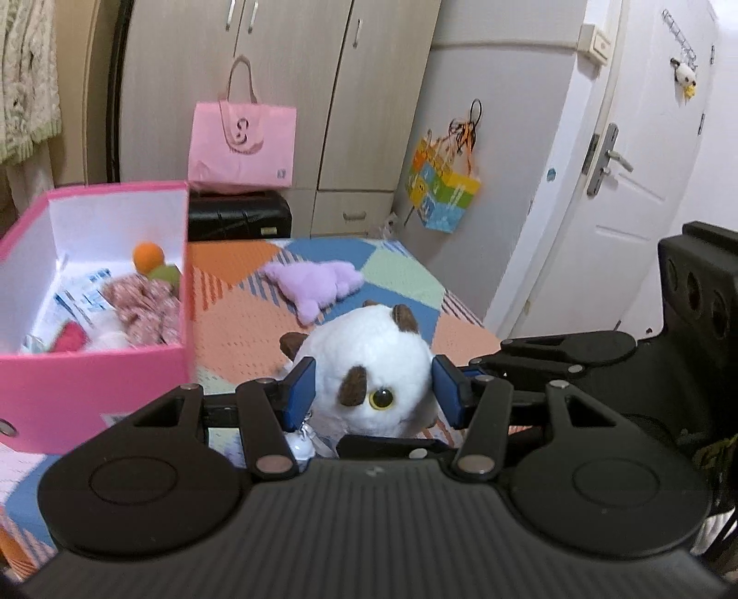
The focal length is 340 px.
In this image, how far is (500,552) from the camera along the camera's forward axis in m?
0.037

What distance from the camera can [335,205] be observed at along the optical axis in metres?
1.298

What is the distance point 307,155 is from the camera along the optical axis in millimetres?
1128

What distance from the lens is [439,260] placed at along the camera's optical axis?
3.886 ft

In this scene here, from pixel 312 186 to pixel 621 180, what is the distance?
106.2 cm

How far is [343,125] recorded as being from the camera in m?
1.124

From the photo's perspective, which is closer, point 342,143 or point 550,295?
point 550,295

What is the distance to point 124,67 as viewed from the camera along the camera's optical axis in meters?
0.655

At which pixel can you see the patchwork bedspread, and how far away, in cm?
(240, 332), 33.8 cm

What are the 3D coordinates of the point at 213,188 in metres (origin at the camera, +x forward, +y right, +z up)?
(0.906, -0.465, 0.280)

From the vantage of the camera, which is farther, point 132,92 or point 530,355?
point 132,92

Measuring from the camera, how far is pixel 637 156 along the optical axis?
797 millimetres

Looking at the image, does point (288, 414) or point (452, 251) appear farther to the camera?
point (452, 251)

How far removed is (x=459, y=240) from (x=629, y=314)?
3.449 feet

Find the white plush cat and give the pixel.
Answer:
(369, 364)

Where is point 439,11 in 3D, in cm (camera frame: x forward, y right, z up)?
(103.8, 26.5, 109.2)

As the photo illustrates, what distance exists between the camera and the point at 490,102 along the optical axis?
0.899 metres

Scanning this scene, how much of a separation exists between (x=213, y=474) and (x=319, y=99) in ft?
3.892

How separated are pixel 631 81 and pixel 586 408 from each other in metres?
1.057
